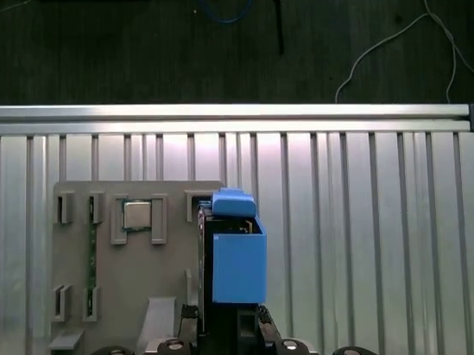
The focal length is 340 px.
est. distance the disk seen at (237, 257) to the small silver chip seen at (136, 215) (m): 0.294
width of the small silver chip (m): 0.032
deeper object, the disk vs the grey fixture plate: grey fixture plate
